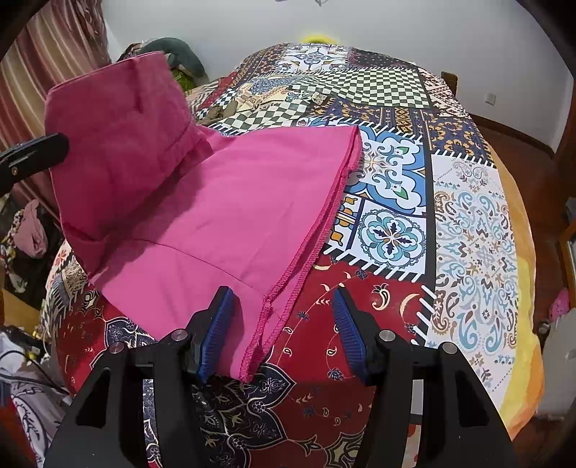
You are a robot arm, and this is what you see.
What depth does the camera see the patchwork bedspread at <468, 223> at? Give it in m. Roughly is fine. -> 0.15 m
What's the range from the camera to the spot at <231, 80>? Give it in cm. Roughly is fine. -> 56 cm
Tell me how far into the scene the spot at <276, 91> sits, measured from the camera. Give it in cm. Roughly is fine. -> 36 cm
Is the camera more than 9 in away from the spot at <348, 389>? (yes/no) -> no
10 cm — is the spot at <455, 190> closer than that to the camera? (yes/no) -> no
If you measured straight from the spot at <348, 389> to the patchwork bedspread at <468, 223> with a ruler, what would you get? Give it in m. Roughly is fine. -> 0.18 m
